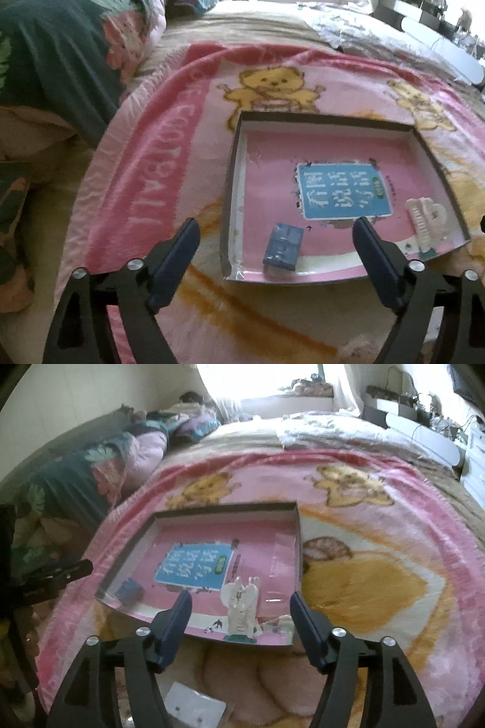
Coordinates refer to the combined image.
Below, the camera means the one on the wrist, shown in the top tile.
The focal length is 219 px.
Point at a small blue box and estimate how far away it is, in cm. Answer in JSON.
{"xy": [283, 246], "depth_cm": 19.1}
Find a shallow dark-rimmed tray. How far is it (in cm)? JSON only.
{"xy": [236, 151], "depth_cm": 26.9}
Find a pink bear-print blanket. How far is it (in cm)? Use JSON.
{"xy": [162, 137], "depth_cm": 30.1}
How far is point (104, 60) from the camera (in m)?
0.229
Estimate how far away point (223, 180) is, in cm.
26.7
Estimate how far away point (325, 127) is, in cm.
32.4
